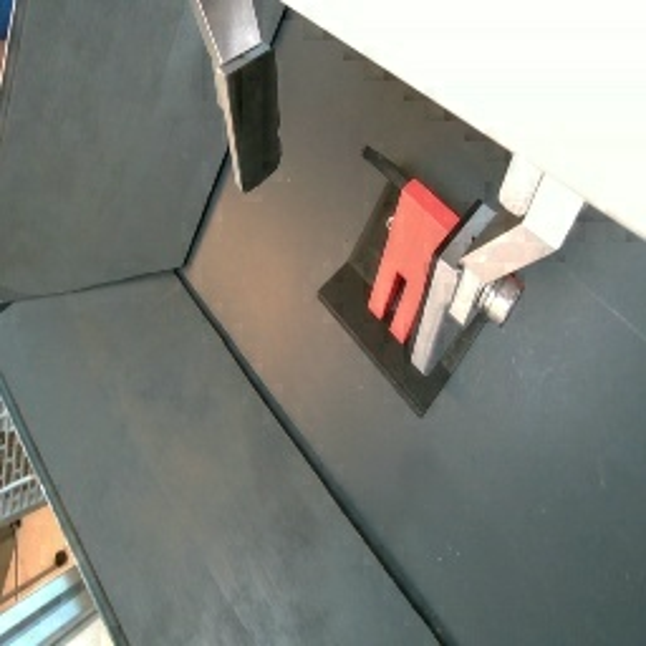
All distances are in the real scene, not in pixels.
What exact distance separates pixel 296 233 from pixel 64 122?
252 mm

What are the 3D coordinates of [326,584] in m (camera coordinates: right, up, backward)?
(0.010, -0.181, -0.361)

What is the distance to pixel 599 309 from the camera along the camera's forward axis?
280mm

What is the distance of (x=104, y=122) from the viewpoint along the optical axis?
402 millimetres

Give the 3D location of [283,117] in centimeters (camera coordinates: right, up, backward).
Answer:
(-3.2, 15.5, -39.6)

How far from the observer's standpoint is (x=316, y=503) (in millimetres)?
386

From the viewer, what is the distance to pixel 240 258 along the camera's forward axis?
0.436 m

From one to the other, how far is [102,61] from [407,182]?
1.028 feet

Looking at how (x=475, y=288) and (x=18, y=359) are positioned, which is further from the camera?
(x=18, y=359)

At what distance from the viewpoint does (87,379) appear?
0.431 meters

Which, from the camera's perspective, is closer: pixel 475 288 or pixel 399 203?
pixel 475 288

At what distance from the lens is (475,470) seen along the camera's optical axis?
1.083 feet

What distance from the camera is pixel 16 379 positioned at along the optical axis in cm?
43.0

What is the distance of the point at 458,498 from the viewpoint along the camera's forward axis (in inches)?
13.35

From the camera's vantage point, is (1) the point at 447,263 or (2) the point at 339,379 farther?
(2) the point at 339,379

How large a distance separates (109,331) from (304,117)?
0.936 feet

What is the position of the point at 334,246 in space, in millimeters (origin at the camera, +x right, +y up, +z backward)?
(18, 55, -380)

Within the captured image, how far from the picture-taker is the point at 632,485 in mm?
278

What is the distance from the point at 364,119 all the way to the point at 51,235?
0.360m

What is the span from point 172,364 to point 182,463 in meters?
0.086

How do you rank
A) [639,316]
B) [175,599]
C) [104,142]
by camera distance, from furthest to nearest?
[104,142] → [175,599] → [639,316]

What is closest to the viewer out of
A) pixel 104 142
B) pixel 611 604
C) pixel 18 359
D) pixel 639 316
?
pixel 639 316

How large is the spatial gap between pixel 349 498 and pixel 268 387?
122 mm
